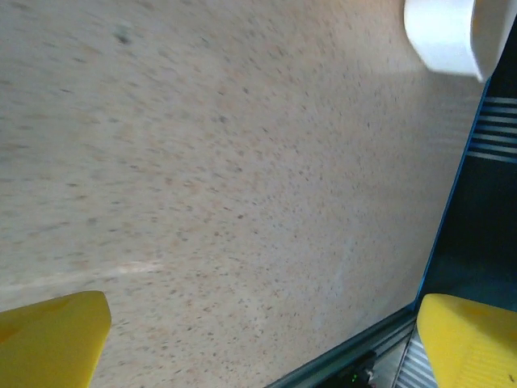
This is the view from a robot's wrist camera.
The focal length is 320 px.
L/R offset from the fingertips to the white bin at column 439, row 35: 17 centimeters to the right
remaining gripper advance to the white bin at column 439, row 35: 27 centimeters
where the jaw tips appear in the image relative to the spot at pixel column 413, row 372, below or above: above
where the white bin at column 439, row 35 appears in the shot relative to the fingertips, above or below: above
